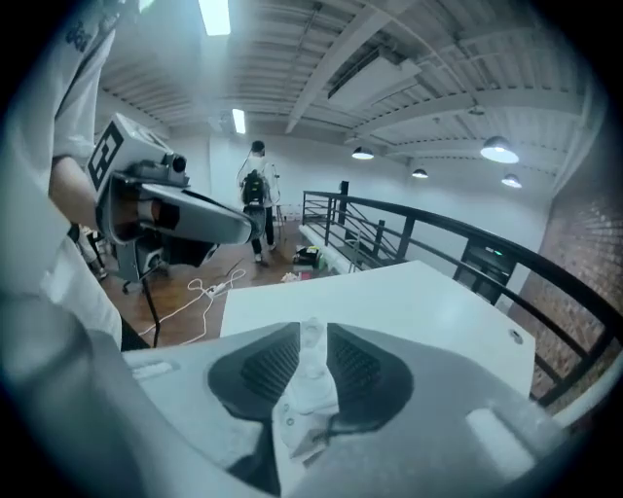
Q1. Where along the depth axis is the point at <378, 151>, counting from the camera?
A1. About 461.7 cm

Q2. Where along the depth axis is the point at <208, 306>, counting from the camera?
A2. About 127.5 cm

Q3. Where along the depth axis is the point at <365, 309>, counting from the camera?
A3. About 33.8 cm

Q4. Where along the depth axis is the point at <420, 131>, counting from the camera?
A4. About 282.0 cm

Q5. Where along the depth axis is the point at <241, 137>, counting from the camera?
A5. About 327.2 cm

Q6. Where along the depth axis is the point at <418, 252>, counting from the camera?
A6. About 542.9 cm

